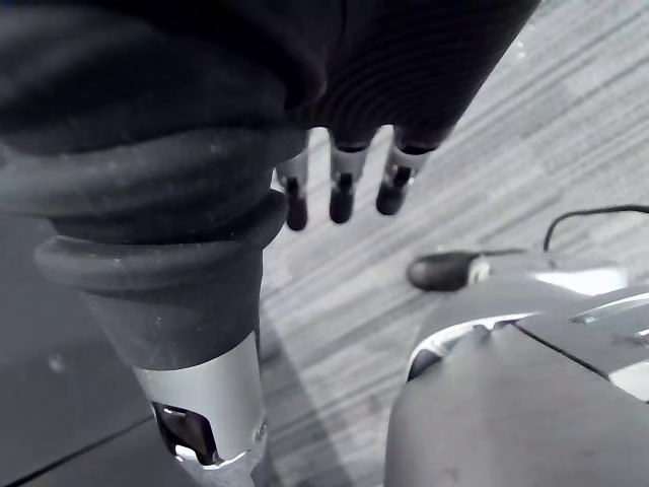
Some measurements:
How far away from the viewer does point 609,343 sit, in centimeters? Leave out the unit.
13.2

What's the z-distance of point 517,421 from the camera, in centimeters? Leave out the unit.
11.0

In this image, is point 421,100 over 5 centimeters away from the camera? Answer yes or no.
Yes.

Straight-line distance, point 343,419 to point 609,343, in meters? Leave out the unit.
0.560

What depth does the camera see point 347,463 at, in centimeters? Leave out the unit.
60.6

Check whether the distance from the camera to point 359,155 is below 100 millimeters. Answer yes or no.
No.

